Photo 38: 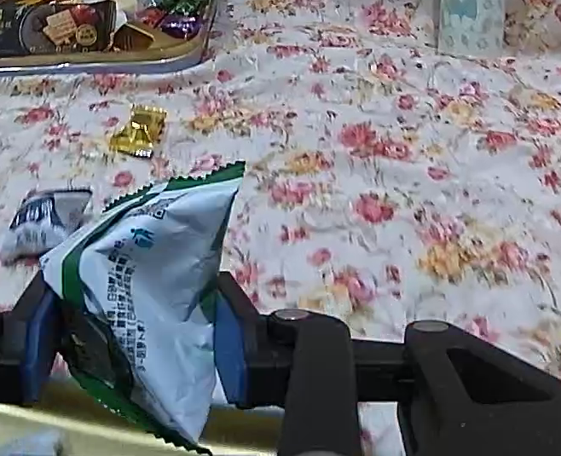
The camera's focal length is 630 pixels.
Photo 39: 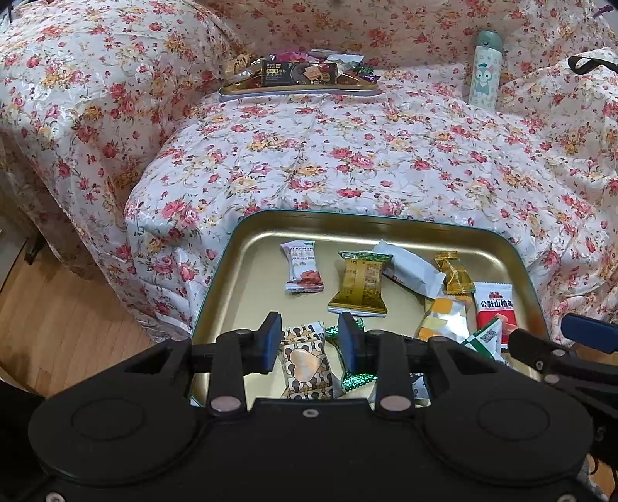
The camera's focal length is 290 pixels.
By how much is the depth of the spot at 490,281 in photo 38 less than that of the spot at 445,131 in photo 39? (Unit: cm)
5.6 centimetres
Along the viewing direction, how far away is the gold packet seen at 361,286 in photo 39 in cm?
25.3 centimetres
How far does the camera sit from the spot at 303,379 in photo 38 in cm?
8.2 centimetres
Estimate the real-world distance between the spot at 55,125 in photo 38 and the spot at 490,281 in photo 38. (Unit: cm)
35.9 centimetres
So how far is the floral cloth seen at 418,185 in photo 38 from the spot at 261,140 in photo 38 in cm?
12.6 centimetres
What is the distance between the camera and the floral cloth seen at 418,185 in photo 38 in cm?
43.2 centimetres
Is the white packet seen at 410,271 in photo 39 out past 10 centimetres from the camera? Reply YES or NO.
YES
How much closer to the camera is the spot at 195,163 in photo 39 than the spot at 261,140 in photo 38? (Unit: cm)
10.7 centimetres
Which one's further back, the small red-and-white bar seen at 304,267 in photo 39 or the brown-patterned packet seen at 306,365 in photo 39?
the small red-and-white bar
